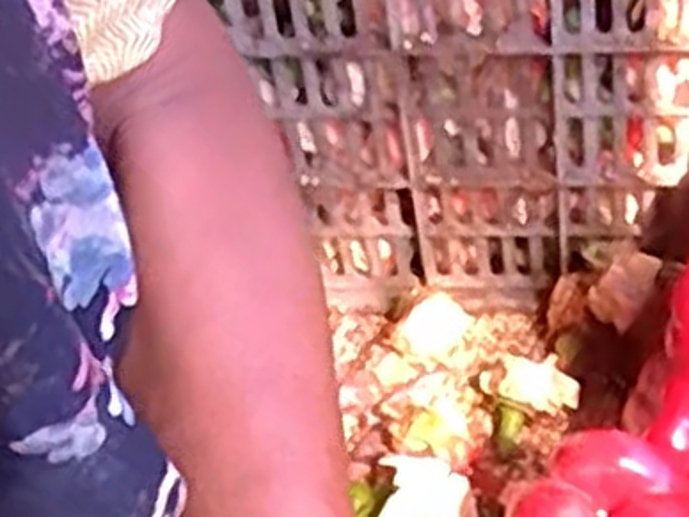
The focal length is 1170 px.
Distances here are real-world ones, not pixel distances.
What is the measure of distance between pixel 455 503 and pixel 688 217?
0.721 feet

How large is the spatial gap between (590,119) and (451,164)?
82mm

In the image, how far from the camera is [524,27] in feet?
1.947

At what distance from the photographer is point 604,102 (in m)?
0.611

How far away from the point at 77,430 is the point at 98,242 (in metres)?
0.033

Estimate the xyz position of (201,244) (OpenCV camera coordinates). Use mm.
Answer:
(-36, -3, 306)

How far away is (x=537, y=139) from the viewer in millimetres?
633

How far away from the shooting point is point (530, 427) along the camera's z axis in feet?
2.025

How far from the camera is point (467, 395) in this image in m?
0.646

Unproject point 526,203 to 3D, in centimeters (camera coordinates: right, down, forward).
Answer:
(10.4, -3.2, 66.2)

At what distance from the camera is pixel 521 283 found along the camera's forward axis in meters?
0.704

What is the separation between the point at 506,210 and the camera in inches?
26.33

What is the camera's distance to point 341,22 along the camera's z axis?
614 mm

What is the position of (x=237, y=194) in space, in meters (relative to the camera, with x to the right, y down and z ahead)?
(-0.028, -0.017, 0.319)

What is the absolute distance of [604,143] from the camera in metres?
0.629
